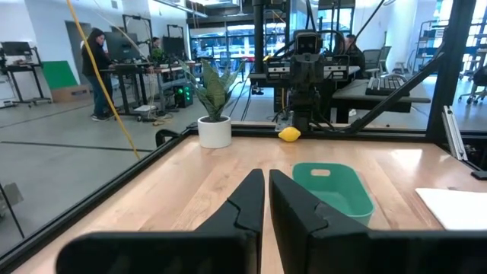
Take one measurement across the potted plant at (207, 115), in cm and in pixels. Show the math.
True span ≈ 21.6 cm
Opposite edges: (206, 147), (211, 67)
Span in pixels = √((211 − 206)² + (147 − 67)²) = 80 px
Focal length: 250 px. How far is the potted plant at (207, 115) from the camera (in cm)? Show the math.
Distance = focal length × true span ÷ span in pixels = 250 × 21.6 ÷ 80 = 67.5 cm
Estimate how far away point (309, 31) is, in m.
0.588
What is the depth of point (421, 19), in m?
3.633
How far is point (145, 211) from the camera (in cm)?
41.9
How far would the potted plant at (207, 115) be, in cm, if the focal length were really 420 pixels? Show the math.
Distance = focal length × true span ÷ span in pixels = 420 × 21.6 ÷ 80 = 113.4 cm
